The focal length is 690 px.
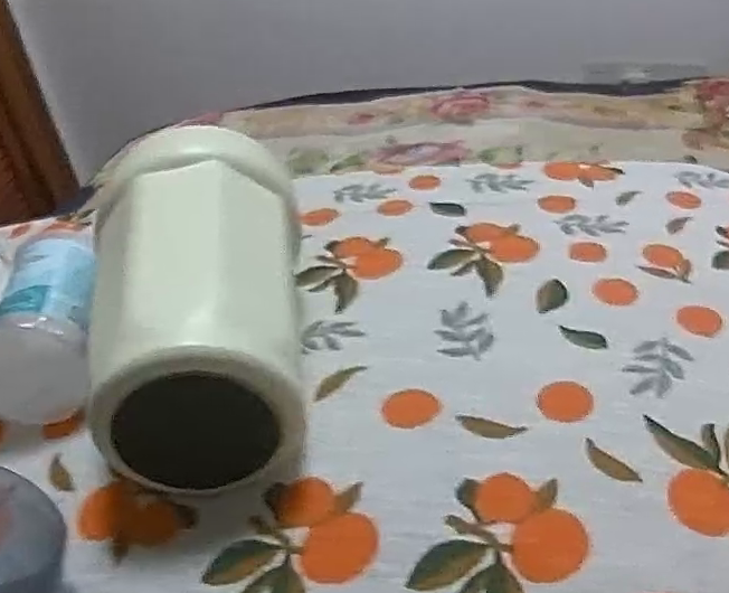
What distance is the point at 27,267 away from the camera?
286 mm

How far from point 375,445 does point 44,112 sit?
2455mm

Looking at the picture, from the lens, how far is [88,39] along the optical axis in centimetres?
219.6

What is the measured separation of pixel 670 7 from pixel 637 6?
0.358 feet

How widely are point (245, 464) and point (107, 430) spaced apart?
0.047 metres

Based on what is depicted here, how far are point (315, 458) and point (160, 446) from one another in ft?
0.188

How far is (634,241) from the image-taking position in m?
0.329

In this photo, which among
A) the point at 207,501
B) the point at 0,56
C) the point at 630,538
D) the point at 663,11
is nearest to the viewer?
the point at 630,538

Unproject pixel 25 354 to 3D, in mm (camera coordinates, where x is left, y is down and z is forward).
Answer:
(139, 19, 258)

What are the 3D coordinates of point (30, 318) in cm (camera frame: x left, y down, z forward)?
(13.4, 0.5, 25.6)

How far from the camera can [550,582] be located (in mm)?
182

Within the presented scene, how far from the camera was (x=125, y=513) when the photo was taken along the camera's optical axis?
0.228 metres

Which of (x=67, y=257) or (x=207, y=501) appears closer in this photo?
(x=207, y=501)

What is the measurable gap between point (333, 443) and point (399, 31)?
2.084 m

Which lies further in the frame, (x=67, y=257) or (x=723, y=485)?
(x=67, y=257)

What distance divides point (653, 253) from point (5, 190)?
130.7 centimetres

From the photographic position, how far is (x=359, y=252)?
0.356 metres

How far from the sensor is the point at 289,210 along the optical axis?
28.7 cm

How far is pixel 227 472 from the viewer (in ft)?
0.721

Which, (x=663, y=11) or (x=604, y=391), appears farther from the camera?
(x=663, y=11)

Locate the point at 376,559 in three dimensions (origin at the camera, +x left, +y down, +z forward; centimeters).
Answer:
(-0.4, 7.9, 19.8)

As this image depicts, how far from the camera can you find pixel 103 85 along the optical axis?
2.298 m

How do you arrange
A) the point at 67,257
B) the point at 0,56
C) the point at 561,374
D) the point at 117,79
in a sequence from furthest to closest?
the point at 117,79, the point at 0,56, the point at 67,257, the point at 561,374
